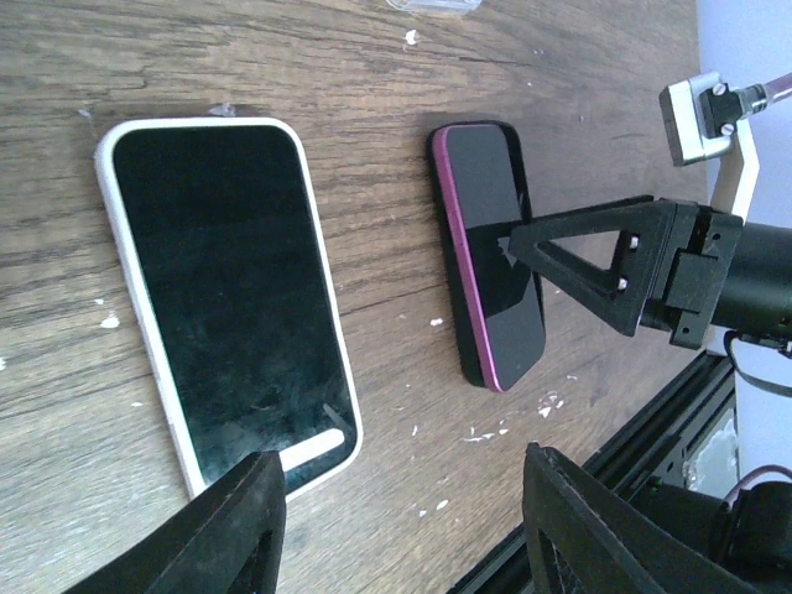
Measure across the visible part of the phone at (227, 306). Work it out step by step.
Real span: about 7.6 cm
Opposite edges: (140, 325), (332, 284)
Apparent span = sqrt((332 - 140)^2 + (325 - 284)^2) = 196 px
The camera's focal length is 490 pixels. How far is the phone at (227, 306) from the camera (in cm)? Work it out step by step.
Distance from the camera = focal length * real span / apparent span = 490 * 7.6 / 196 = 19.0 cm
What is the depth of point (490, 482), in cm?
30.6
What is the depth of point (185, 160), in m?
0.17
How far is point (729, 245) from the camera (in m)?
0.21
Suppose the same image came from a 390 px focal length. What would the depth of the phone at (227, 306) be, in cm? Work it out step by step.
Distance from the camera = focal length * real span / apparent span = 390 * 7.6 / 196 = 15.1 cm
